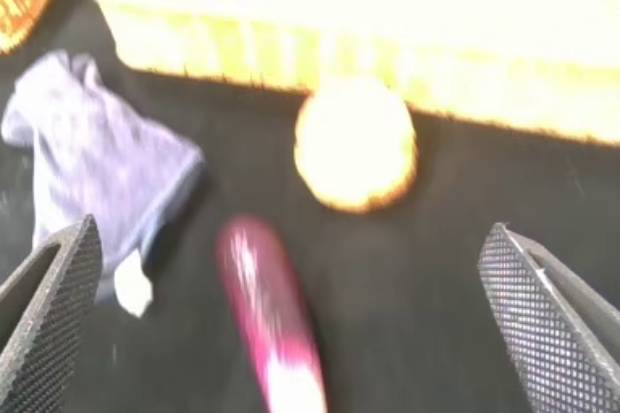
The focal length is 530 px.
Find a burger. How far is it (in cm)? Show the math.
Location: (354, 139)
Opposite edges: (356, 78), (356, 212)
Apparent span = 212 - 78 = 134 px
Physical span ≈ 8.4 cm
Depth = focal length * physical span / apparent span = 530 * 8.4 / 134 = 33.2 cm
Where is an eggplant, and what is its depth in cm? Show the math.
Location: (272, 357)
Opposite edges: (259, 383), (320, 365)
Apparent span = sqrt((320 - 259)^2 + (383 - 365)^2) = 64 px
Physical span ≈ 3.3 cm
Depth = focal length * physical span / apparent span = 530 * 3.3 / 64 = 27.3 cm
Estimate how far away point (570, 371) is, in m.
0.093
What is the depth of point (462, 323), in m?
0.304
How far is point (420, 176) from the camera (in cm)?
35.0
